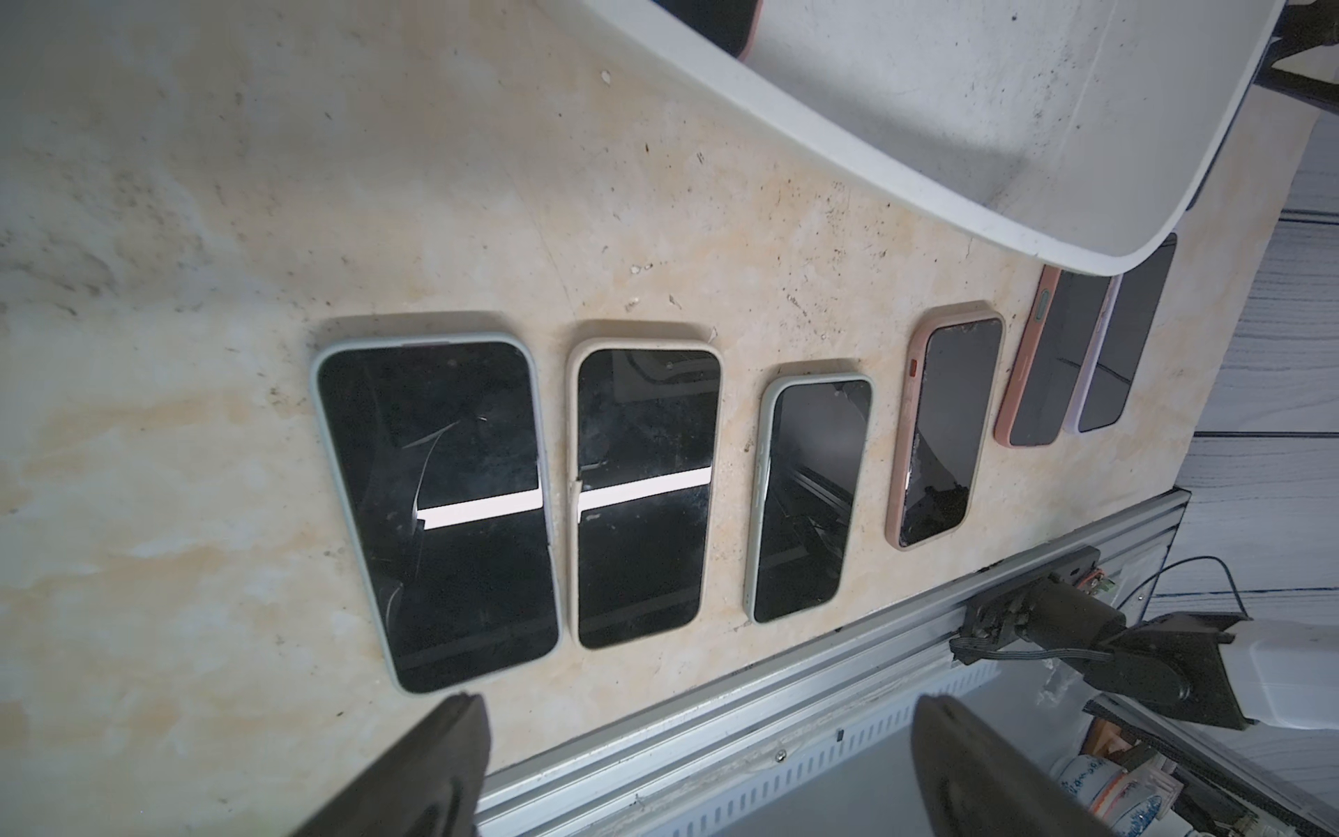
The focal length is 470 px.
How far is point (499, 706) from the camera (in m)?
0.239
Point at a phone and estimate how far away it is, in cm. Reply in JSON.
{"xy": [816, 408], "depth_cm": 25.6}
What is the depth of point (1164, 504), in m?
0.535
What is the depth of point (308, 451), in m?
0.169
